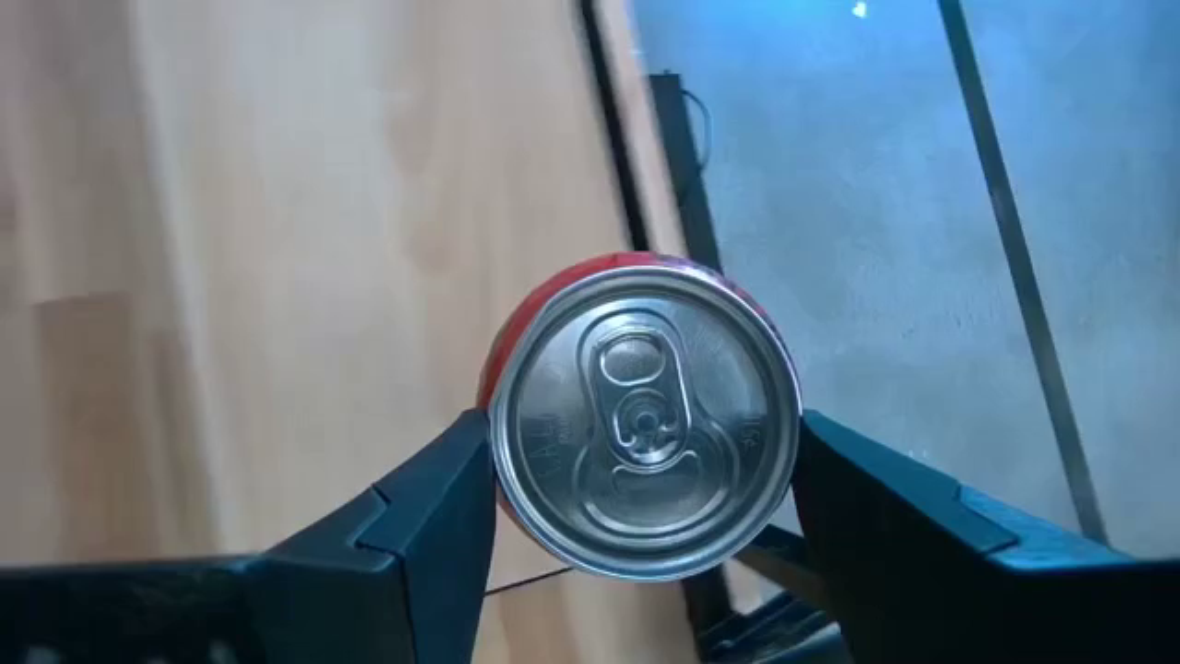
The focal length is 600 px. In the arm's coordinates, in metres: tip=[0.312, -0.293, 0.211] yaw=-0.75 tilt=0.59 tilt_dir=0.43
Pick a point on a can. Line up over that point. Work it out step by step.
Can: pixel (640, 399)
Where the gripper would land: (658, 435)
Error right in the image ≈ -0.006 m
Error up in the image ≈ 0.007 m
Image right, in the arm's axes = (cos(yaw), sin(yaw)) = (cos(-0.75), sin(-0.75)) = (0.732, -0.682)
Image up, in the arm's axes = (-sin(yaw), cos(yaw)) = (0.682, 0.732)
Move = error right × image right + error up × image up = -0.006 × (0.732, -0.682) + 0.007 × (0.682, 0.732) = (0.000, 0.009) m
Target = tip + move = (0.312, -0.293) + (0.000, 0.009) = (0.312, -0.284) m
Length of the move = √(0.000² + 0.009²) = 0.009 m
Lined up already (within 0.02 m)? 0.009 < 0.02, so yes
